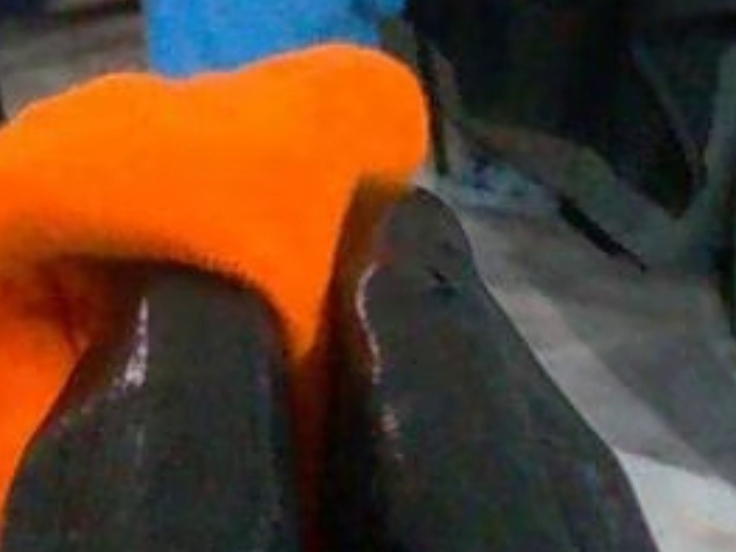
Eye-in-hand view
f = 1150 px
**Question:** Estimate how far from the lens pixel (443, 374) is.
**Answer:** ~6.7 cm.

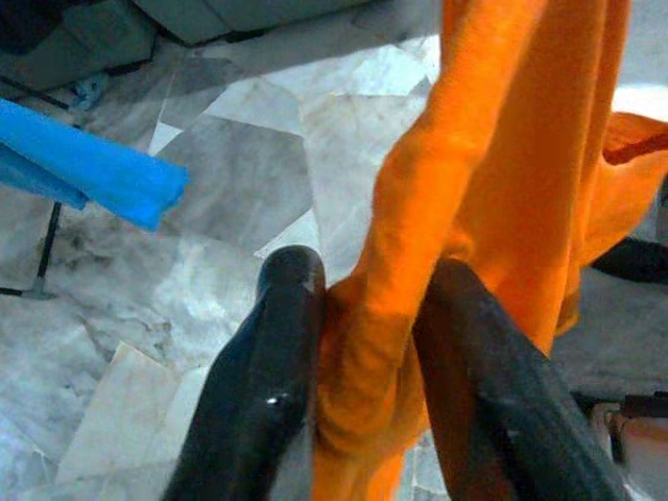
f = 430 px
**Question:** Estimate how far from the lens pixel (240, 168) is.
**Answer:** ~102.1 cm.

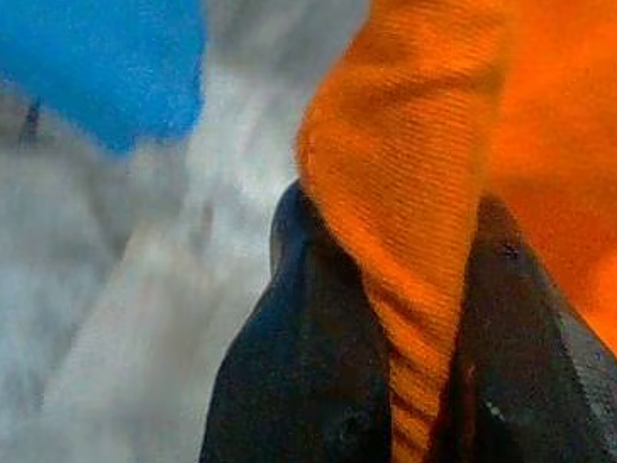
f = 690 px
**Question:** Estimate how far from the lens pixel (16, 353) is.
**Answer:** ~114.1 cm.

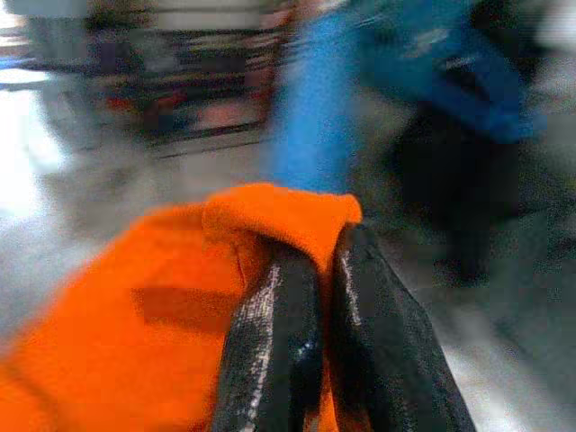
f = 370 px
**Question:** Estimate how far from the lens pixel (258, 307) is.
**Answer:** ~6.4 cm.

